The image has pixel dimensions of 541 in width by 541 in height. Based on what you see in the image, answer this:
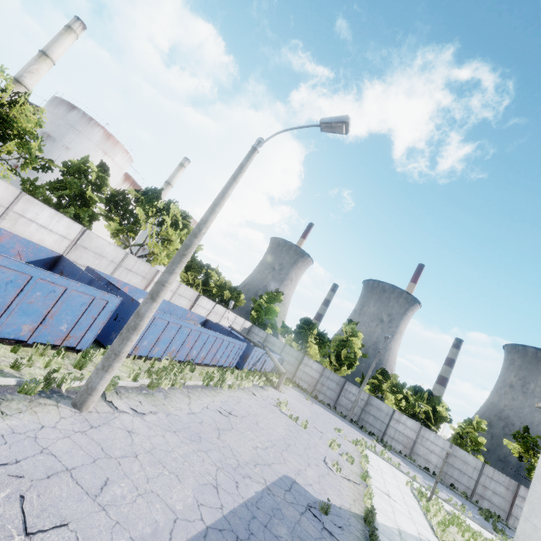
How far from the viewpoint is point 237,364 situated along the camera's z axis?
896 inches

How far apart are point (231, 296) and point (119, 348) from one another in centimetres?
2875

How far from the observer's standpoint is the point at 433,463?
2799cm

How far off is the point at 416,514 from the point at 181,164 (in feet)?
193

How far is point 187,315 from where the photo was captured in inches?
820

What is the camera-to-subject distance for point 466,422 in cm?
3294

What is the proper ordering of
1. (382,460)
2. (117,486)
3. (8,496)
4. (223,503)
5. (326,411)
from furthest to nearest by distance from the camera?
(326,411) > (382,460) > (223,503) > (117,486) > (8,496)

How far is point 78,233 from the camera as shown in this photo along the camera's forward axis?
1455cm

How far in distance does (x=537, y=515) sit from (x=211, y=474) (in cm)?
1627

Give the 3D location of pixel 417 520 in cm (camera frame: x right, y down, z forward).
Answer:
(690, 1176, 1283)

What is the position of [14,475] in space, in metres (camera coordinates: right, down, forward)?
(-4.05, 3.26, 4.33)

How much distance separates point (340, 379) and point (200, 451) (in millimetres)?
28474

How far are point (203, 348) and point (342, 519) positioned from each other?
10.3 m

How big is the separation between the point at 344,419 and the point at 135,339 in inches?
1163

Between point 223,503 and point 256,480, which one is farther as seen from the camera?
point 256,480

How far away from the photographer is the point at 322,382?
33.7 meters

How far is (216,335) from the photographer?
1688 centimetres

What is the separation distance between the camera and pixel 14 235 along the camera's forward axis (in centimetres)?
1012

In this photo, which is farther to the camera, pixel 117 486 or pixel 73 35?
pixel 73 35

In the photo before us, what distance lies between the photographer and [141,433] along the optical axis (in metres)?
7.28

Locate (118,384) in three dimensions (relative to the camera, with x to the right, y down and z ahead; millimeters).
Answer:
(-4960, 3743, 8934)

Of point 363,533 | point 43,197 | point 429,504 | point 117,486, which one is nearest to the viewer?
point 117,486
